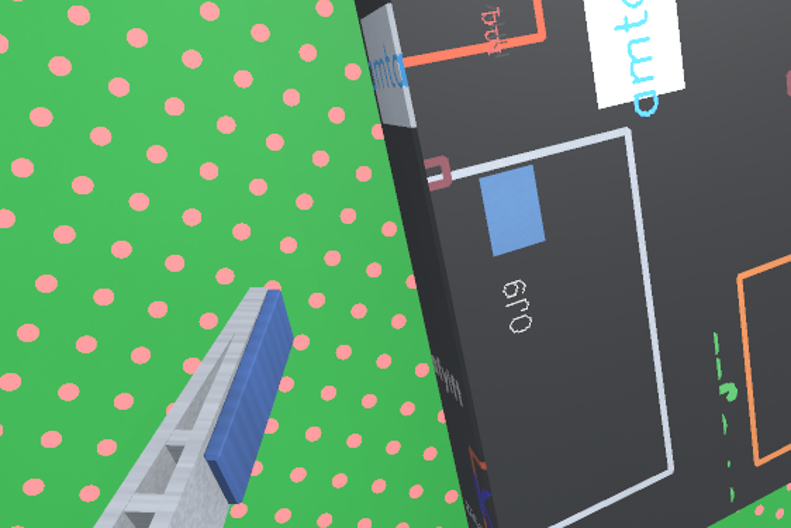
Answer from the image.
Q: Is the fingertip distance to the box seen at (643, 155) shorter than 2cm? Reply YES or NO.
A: NO.
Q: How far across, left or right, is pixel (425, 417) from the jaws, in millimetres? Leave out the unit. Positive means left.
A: +24
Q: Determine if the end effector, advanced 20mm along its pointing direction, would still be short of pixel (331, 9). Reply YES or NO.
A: YES.
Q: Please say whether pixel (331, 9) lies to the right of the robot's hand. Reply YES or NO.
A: NO.
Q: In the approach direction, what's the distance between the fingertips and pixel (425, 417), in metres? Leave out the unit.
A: 0.007
